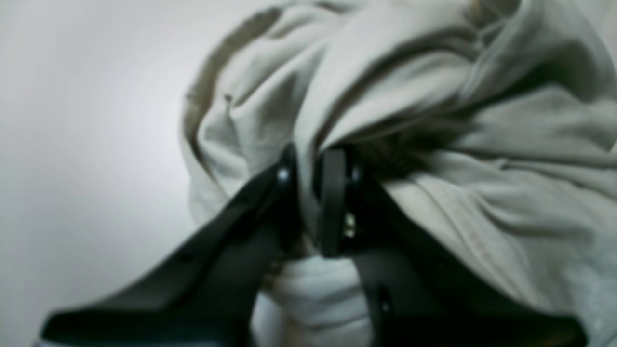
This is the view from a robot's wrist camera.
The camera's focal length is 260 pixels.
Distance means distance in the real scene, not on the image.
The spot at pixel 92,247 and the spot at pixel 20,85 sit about 10 cm from each other.
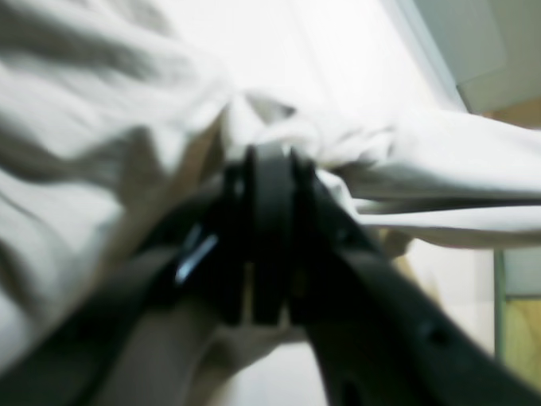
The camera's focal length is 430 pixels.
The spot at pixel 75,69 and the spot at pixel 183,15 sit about 14 cm from each other.
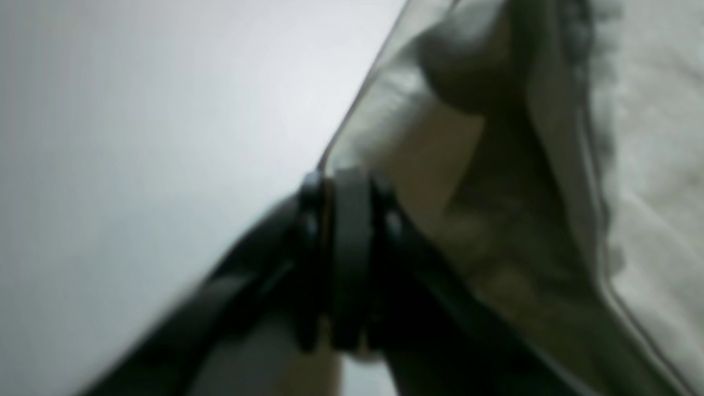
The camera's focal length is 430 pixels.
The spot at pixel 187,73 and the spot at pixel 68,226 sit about 5 cm from each other.
